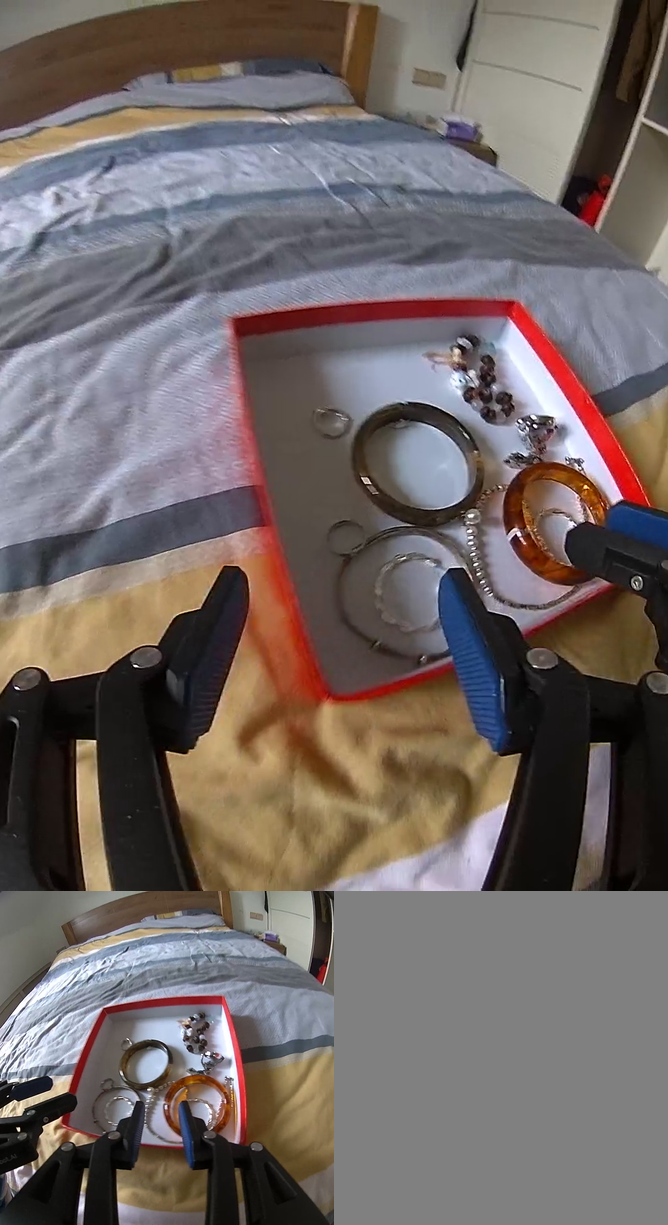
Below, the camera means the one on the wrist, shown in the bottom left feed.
### distance the striped bedspread located at (190, 968) and the red-edged tray located at (237, 1055)
34 cm.

### How much extra distance from the camera does pixel (209, 1062) have compared with the red-edged tray located at (237, 1055)?
3 cm.

### Identify the one closer to the camera: pixel (106, 1146) or the striped bedspread located at (190, 968).
Pixel (106, 1146).

### What's the camera depth reading for pixel (188, 1116)?
10 cm.

### Depth to pixel (288, 1126), please.
13 cm.

### For this image, is pixel (213, 960) less than 21 cm away from the camera? Answer yes or no.
No.

### Of pixel (151, 971) and pixel (202, 1146), is the latter farther from the camera? Answer yes or no.
No.

